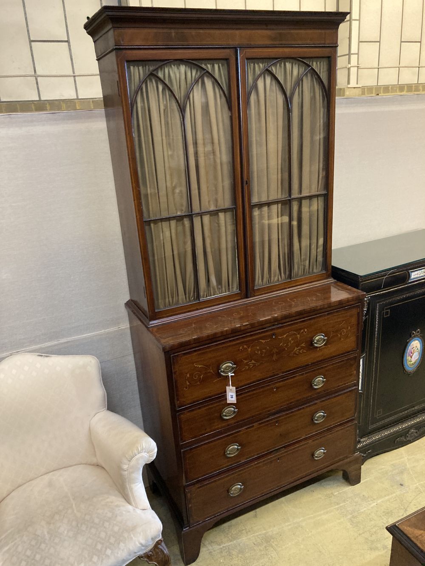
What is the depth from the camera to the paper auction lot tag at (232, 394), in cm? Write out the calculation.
Edge pixels: (230, 385), (231, 403)
Actual size across the line of sight ≈ 7.6 cm
Apparent size = √((231 - 230)² + (403 - 385)²) = 18 px
Focal length ≈ 450 px
Distance from the camera = focal length · actual size / apparent size = 450 · 7.6 / 18 = 190.0 cm
